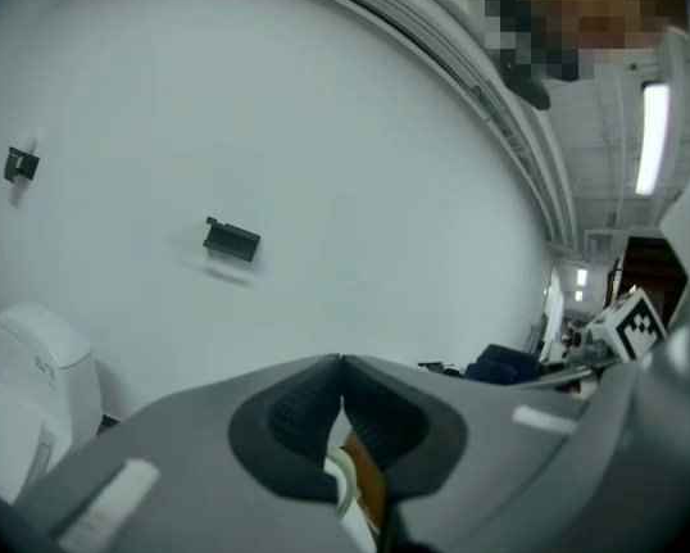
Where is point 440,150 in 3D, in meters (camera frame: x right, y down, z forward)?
(0.568, -0.730, 0.932)

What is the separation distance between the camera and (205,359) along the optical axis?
0.631m

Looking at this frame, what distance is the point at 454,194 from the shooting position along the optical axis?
40.33 inches

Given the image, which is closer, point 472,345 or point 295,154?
point 295,154

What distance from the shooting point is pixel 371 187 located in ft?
2.584

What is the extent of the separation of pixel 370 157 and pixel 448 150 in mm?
610

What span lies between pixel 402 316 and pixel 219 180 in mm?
1005

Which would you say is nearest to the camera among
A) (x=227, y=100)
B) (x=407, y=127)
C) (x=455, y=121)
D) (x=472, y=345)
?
(x=227, y=100)

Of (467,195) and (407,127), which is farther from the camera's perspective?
(467,195)

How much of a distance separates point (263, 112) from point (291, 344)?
933 millimetres

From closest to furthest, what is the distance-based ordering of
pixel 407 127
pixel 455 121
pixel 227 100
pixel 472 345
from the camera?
pixel 227 100 < pixel 407 127 < pixel 455 121 < pixel 472 345

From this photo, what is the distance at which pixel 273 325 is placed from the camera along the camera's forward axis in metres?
0.722

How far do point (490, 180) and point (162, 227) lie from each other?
2014 mm

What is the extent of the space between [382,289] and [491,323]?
4.421ft

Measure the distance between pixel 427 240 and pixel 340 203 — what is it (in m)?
0.524

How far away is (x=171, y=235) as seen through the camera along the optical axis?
0.518m

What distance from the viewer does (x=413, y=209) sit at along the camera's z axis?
35.51 inches

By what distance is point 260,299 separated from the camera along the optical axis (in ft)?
2.253

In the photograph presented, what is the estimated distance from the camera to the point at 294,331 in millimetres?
762

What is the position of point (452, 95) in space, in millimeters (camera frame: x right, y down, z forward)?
(778, -1271, 935)

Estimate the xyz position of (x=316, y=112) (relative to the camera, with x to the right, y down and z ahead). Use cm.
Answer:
(-11.7, -67.3, 62.8)

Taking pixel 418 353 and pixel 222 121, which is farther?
pixel 418 353

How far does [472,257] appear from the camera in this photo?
1.191 m
